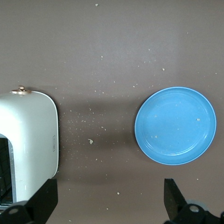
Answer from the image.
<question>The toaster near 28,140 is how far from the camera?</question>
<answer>~12.1in</answer>
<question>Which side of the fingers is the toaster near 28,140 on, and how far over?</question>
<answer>left 6.0in</answer>
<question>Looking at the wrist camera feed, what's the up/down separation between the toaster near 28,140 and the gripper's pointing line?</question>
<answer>up 0.2in</answer>
